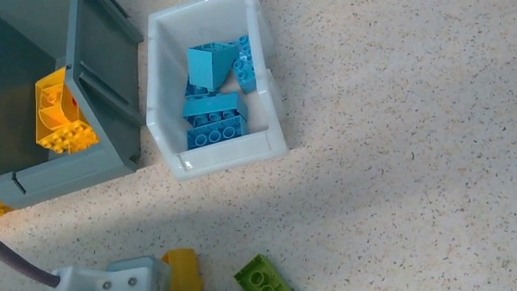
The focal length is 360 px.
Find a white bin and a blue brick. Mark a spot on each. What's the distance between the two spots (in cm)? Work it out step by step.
White bin: at (226, 15), depth ~ 39.5 cm
Blue brick: at (215, 132), depth ~ 38.2 cm
Gap across the image ~ 13.0 cm
Depth gap = 39.5 - 38.2 = 1.3 cm
Distance = sqrt(gap across the image**2 + depth gap**2) = sqrt(13.0**2 + 1.3**2) = 13.1 cm
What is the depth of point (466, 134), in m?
0.342
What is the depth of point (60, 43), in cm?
49.5
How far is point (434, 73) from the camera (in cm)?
37.3
